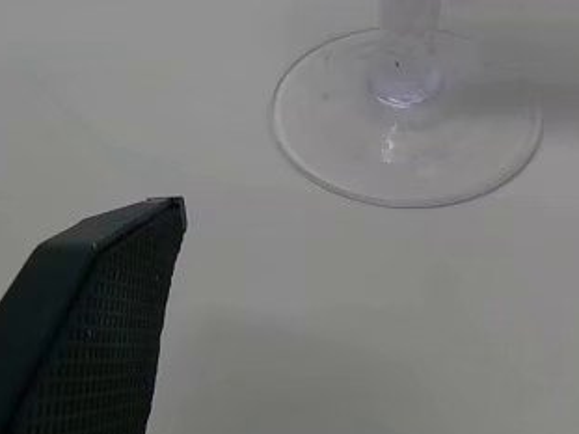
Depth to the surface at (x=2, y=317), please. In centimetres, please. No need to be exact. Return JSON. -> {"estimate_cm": 7}
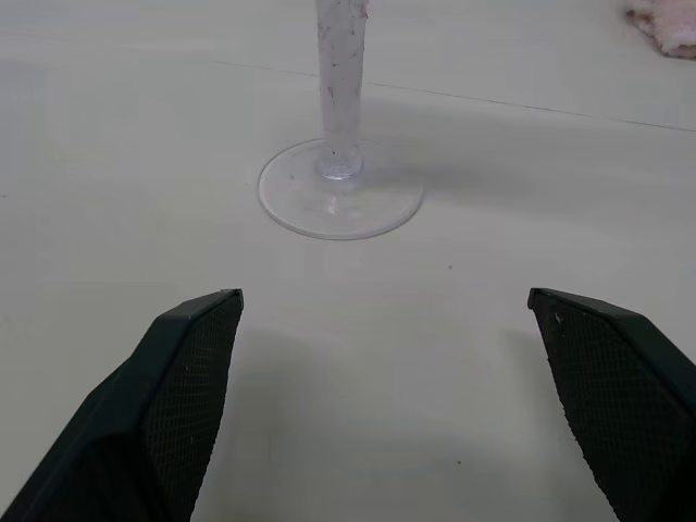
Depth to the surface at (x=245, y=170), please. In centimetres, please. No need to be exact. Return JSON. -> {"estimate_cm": 19}
